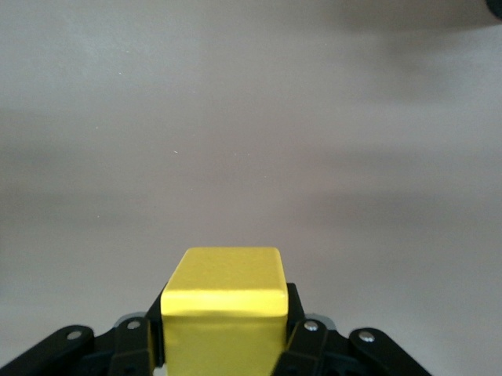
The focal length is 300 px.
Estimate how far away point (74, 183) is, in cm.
52.0
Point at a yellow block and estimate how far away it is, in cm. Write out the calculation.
Position in the image: (223, 301)
Opposite edges: (161, 311), (287, 311)
Span in the image = 287 − 161 = 126 px
Physical span ≈ 5.0 cm
Distance = focal length × physical span ÷ span in the image = 300 × 5.0 ÷ 126 = 11.9 cm
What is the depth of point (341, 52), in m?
0.451
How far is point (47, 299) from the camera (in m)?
0.597
